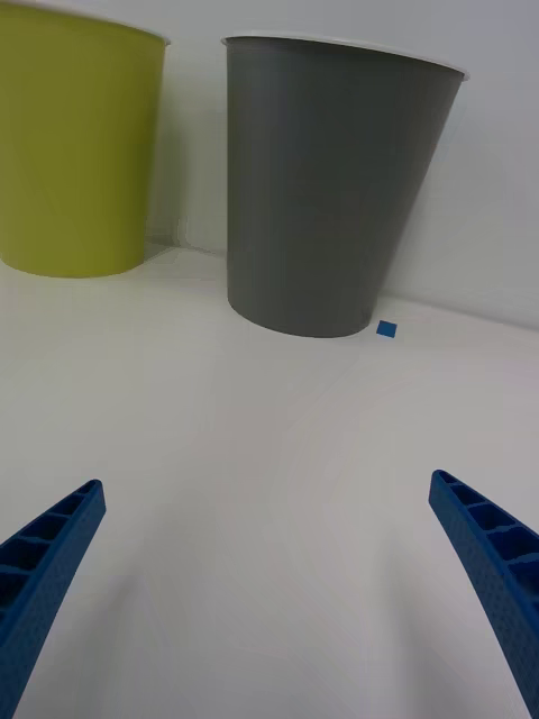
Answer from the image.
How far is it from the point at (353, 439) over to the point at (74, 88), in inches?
~14.5 inches
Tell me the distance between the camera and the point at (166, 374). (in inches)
~13.1 inches
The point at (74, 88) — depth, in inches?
~14.5 inches
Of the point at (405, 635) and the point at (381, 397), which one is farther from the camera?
the point at (381, 397)
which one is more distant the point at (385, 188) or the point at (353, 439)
the point at (385, 188)
